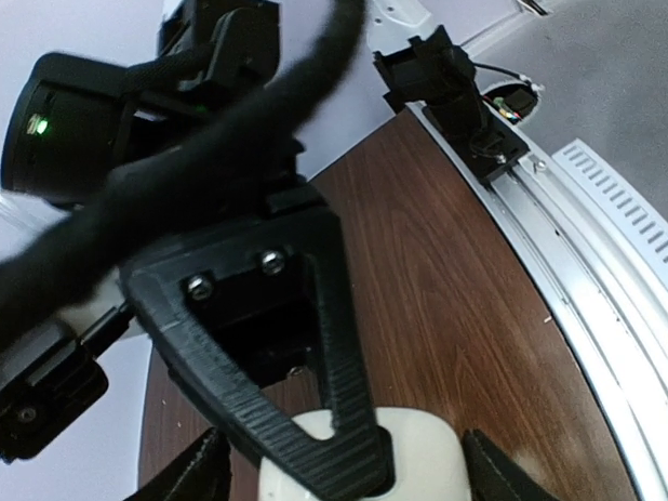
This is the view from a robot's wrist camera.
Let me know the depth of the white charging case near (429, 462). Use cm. About 7.3 cm.
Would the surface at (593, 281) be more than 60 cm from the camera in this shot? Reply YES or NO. NO.
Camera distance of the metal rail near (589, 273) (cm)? About 24.5 cm.
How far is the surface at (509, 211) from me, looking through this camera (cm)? About 33.0 cm.
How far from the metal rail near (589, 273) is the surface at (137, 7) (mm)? About 667 mm.
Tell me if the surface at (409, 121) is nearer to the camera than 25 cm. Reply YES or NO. NO.
